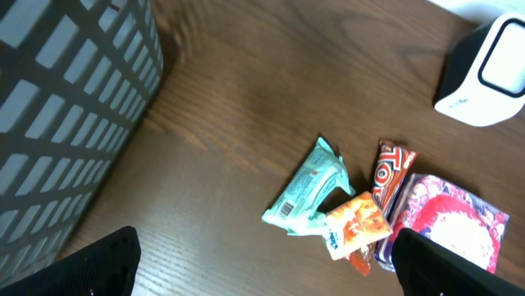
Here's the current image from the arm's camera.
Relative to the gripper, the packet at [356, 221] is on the right.
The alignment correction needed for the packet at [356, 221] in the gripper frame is 10 cm to the right and 13 cm down.
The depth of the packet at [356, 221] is 30 cm.
